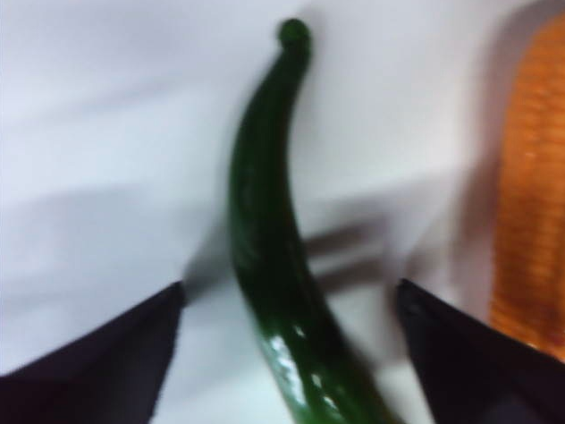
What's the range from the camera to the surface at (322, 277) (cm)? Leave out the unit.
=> 14.0
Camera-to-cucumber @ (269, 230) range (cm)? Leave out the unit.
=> 11.3
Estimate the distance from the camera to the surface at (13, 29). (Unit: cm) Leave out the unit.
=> 11.9
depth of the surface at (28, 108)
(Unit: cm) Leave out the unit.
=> 12.2
